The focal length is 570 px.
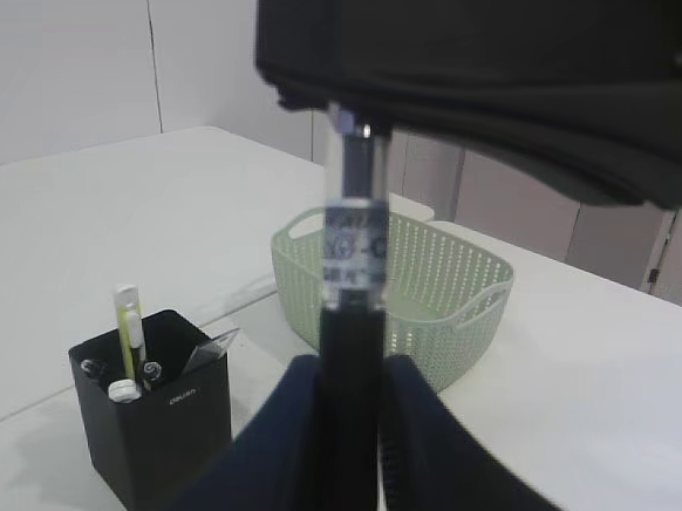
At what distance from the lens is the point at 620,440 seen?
45.4 cm

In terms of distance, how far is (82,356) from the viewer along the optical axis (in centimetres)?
37.0

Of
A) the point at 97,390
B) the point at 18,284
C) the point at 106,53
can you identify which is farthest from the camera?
the point at 106,53

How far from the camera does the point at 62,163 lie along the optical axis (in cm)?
95.6

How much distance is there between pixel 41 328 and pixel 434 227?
392 millimetres

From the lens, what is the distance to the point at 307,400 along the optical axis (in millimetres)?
98

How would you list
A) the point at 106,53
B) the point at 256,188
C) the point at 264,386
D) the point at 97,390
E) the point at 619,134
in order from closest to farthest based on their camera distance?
the point at 619,134 < the point at 97,390 < the point at 264,386 < the point at 256,188 < the point at 106,53

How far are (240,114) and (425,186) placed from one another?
758 mm

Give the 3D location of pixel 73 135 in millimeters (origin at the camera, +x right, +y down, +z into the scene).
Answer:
(-460, -207, 996)

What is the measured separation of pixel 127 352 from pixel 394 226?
1.011 feet

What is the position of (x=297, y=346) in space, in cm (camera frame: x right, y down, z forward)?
(-4.2, 8.6, 54.9)

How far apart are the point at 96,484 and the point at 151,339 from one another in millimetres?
104

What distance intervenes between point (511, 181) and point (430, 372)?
53.97 inches

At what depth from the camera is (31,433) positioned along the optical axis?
1.452 ft

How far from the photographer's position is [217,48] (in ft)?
3.658

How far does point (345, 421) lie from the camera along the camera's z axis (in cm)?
10.1

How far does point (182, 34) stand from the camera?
1055 millimetres

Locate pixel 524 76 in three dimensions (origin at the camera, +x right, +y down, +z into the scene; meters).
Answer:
(0.026, -0.025, 0.082)

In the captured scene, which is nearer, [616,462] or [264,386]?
[616,462]

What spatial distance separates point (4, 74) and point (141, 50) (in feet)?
0.739

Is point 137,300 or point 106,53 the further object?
point 106,53

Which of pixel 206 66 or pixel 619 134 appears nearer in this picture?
pixel 619 134

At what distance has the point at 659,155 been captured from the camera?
83mm
